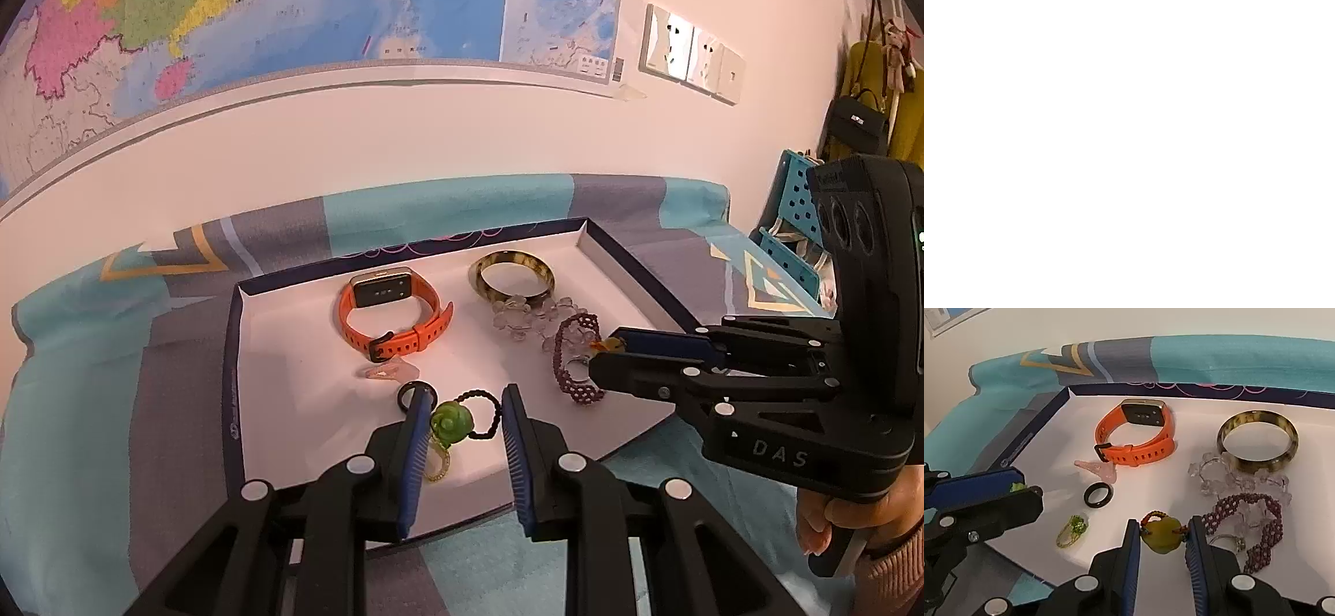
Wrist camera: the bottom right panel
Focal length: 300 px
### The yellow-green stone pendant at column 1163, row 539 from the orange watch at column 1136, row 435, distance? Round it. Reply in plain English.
Looks like 15 cm.

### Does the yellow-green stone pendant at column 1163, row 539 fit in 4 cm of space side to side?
Yes

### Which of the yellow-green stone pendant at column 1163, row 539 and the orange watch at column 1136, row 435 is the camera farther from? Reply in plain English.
Looks like the orange watch.

